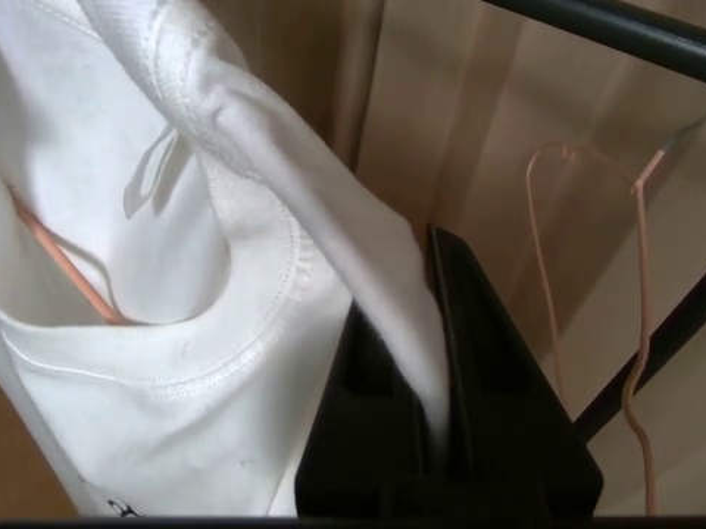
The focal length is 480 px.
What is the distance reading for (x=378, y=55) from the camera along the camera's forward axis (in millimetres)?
618

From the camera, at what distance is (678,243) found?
1.675 feet

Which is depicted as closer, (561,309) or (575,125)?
(575,125)

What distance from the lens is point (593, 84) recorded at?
0.48 m

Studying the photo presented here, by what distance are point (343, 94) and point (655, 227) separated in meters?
0.45

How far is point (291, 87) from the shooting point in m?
0.77

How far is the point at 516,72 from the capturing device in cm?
52.1

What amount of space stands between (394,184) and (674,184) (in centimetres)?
39.1

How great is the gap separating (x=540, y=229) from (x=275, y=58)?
19.06 inches

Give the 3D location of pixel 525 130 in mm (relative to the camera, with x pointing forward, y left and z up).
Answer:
(558, -210, 163)

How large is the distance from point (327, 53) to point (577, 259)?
0.46 meters

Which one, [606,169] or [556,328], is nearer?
[606,169]

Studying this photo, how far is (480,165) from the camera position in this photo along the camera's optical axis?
2.019 feet

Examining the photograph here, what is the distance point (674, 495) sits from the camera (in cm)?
69.0

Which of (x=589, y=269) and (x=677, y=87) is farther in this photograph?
(x=589, y=269)

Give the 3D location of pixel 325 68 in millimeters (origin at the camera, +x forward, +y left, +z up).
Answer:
(720, 40, 299)

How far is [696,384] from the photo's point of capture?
58.2cm

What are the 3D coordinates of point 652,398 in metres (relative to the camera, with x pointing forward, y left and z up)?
(0.640, -0.428, -0.192)

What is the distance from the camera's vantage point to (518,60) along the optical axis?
20.18 inches

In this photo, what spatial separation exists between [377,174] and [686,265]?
1.438 ft

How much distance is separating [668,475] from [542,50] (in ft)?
2.10
